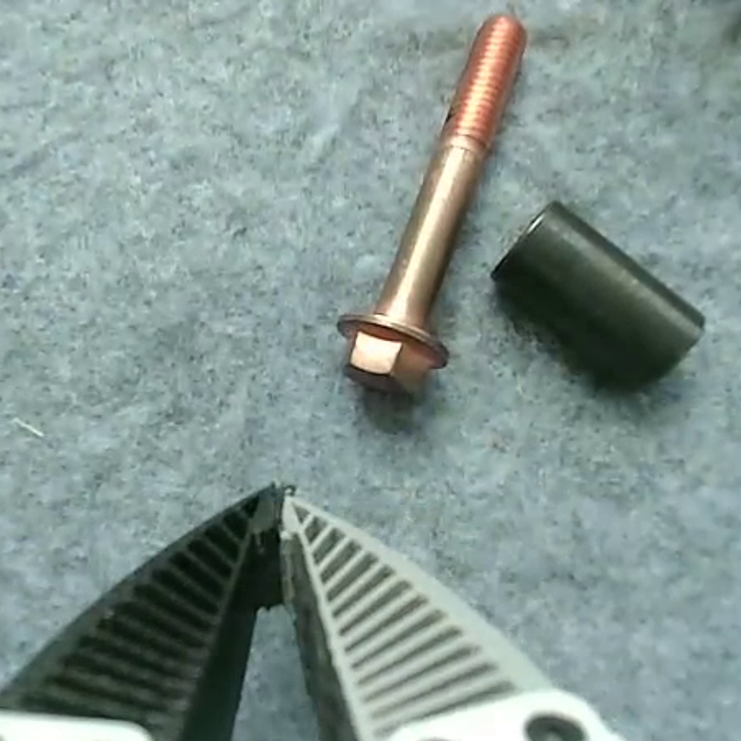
Determine the physical width of the sleeve at x=599, y=295. Measure in centimeters.
~1.9 cm
Longest visible extent of the sleeve at x=599, y=295 in centimeters?
~3.4 cm
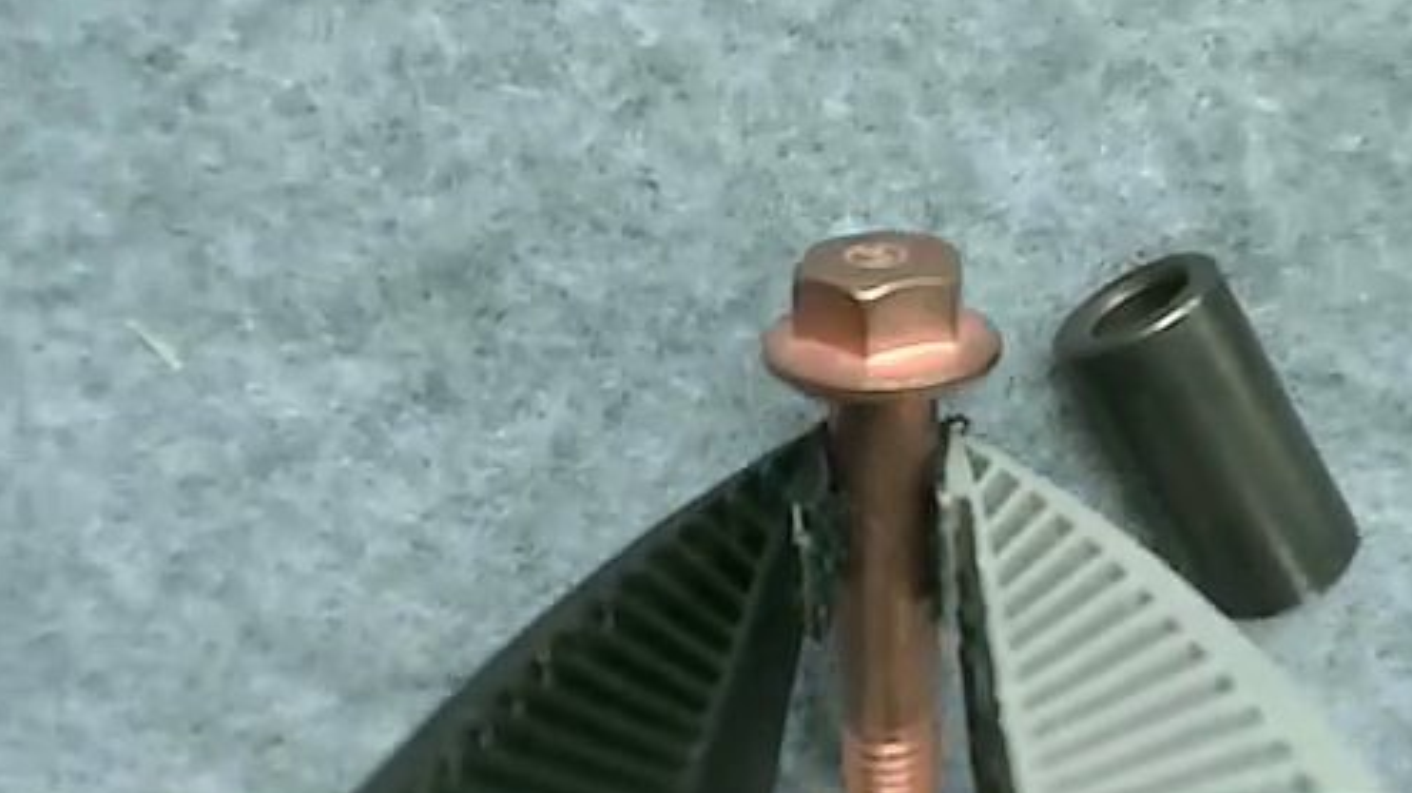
Determine the physical width of the loose sleeve at x=1213, y=429. Measure in centimeters.
~1.8 cm
Longest visible extent of the loose sleeve at x=1213, y=429 in centimeters?
~3.7 cm
